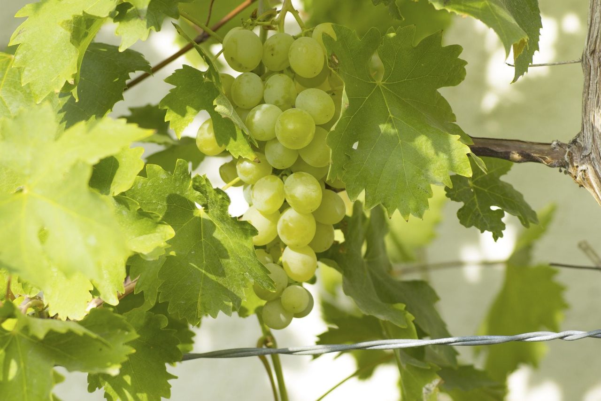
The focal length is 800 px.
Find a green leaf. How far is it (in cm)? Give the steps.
Location: (396, 119)
Edge pixels: (390, 32), (403, 216)
Span in the image = √((403 − 390)² + (216 − 32)²) = 184 px
True span ≈ 9.5 cm
Depth = focal length × true span / span in the image = 800 × 9.5 / 184 = 41.3 cm
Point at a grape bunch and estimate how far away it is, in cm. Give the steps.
Location: (283, 158)
Edge pixels: (276, 33), (290, 319)
Span in the image = √((290 − 276)² + (319 − 33)²) = 286 px
True span ≈ 15.4 cm
Depth = focal length × true span / span in the image = 800 × 15.4 / 286 = 43.1 cm
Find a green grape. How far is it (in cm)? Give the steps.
Location: (242, 50)
Edge pixels: (235, 30), (250, 70)
Span in the image = √((250 − 235)² + (70 − 30)²) = 43 px
True span ≈ 2.3 cm
Depth = focal length × true span / span in the image = 800 × 2.3 / 43 = 42.8 cm
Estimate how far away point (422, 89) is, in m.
0.425
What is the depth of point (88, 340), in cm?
36.5
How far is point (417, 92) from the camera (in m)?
0.425
